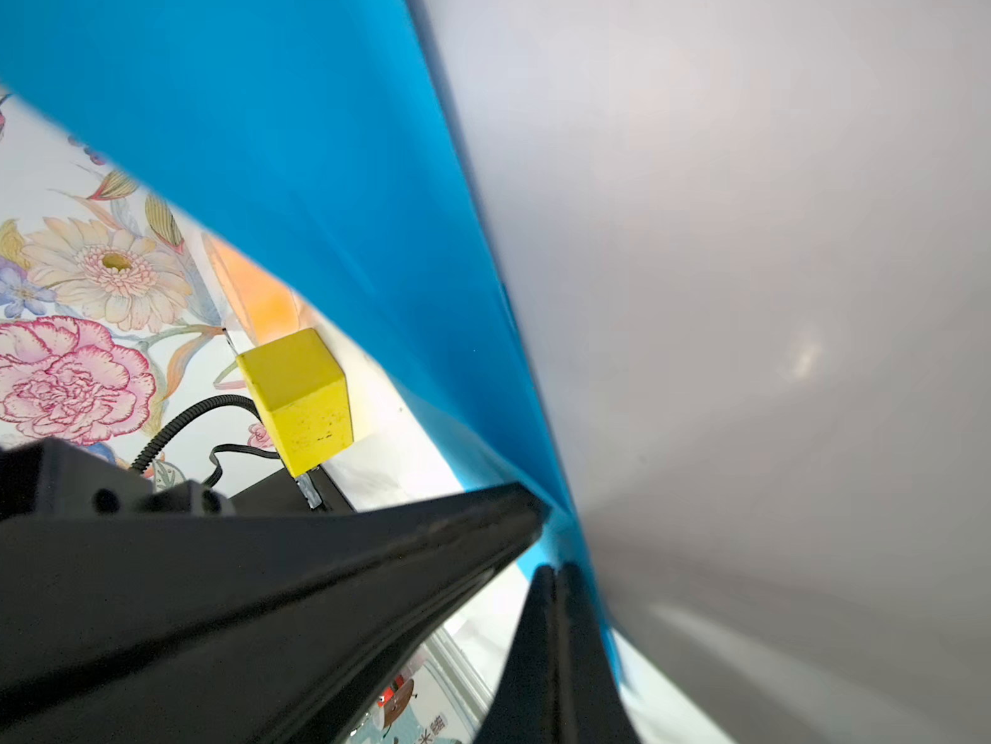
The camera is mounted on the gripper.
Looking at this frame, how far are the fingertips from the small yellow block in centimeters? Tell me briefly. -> 13.2 centimetres from the fingertips.
